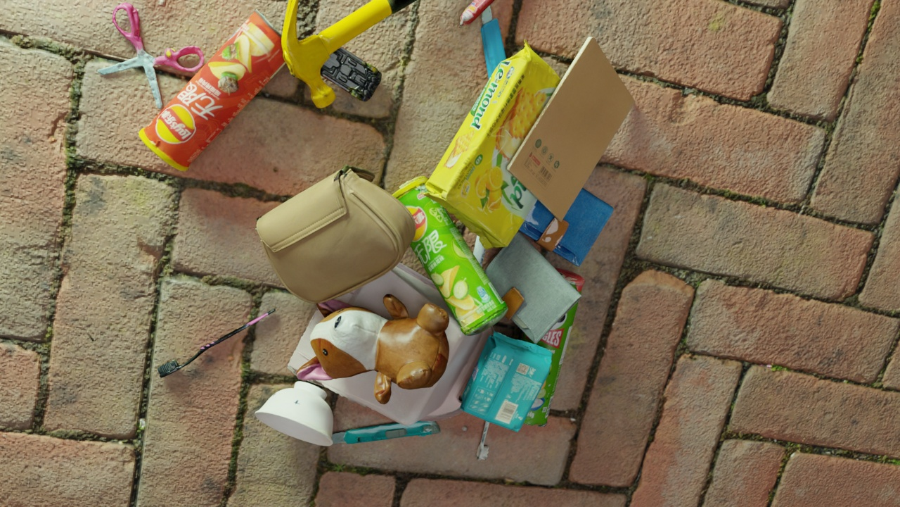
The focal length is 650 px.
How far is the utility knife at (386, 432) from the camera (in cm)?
99.8
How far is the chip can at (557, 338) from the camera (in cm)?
97.3
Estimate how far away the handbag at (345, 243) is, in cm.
84.8
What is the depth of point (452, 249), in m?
0.839
